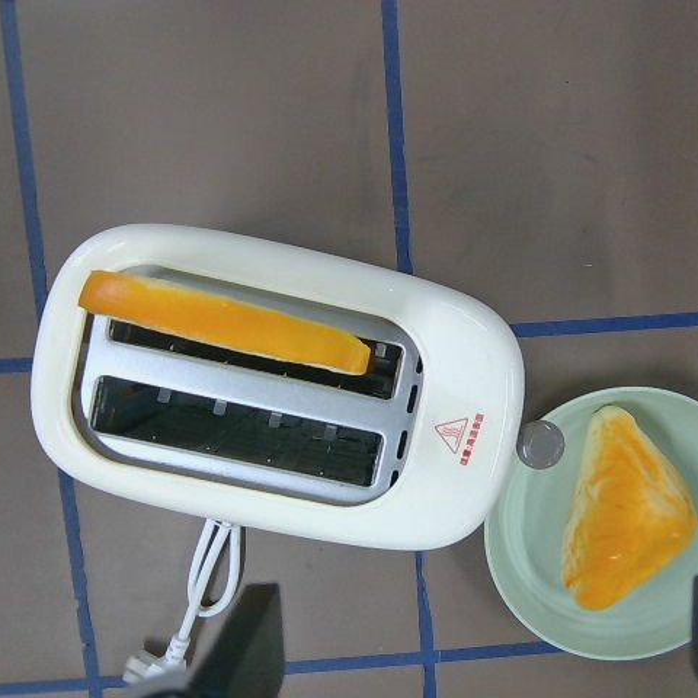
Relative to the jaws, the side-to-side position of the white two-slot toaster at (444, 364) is 0.7 cm to the left.
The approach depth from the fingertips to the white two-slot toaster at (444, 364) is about 15.0 cm.
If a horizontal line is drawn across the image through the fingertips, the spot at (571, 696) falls below it.
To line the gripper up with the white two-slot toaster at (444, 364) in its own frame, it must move 3.8 cm up.
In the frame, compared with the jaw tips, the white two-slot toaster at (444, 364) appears higher.
